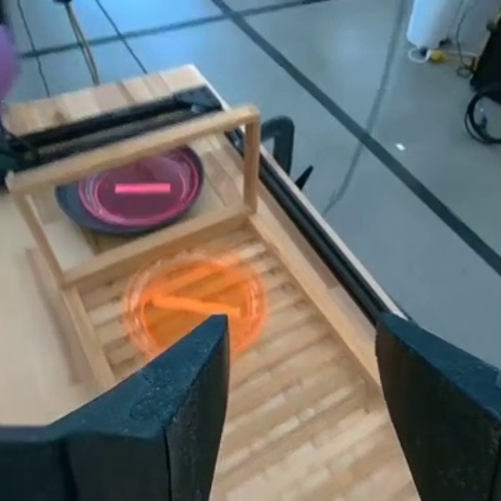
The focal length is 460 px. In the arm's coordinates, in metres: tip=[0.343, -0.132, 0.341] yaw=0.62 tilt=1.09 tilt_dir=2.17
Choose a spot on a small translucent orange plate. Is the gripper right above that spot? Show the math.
Small translucent orange plate: pixel (194, 301)
Going straight down, the gripper lands: below the image
Gap right in the image ≈ -0.080 m
Gap up in the image ≈ 0.246 m
Image right, in the arm's axes = (cos(yaw), sin(yaw)) = (cos(0.62), sin(0.62)) = (0.814, 0.581)
Image up, in the arm's axes = (-sin(yaw), cos(yaw)) = (-0.581, 0.814)
Move = gap right * image right + gap up * image up = -0.080 * (0.814, 0.581) + 0.246 * (-0.581, 0.814) = (-0.208, 0.154) m
Goal = tip + move = (0.343, -0.132) + (-0.208, 0.154) = (0.135, 0.022) m
Length of the move = sqrt((-0.208)^2 + 0.154^2) = 0.259 m
Lined up (within 0.02 m)? 0.259 >= 0.02, so no
